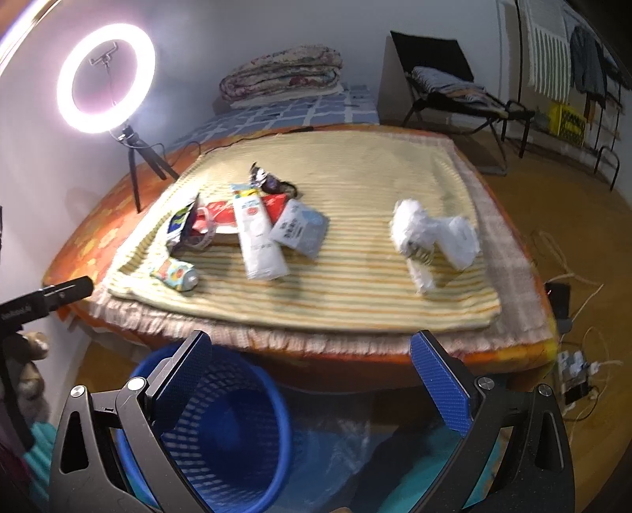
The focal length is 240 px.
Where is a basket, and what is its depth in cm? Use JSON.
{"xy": [221, 426], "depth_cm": 39.5}
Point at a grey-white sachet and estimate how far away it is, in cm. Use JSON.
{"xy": [302, 229], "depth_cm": 28.0}
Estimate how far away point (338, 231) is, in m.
0.294
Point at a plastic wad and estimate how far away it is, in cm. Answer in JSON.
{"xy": [431, 237], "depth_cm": 19.9}
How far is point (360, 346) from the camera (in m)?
0.204
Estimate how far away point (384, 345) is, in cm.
20.1
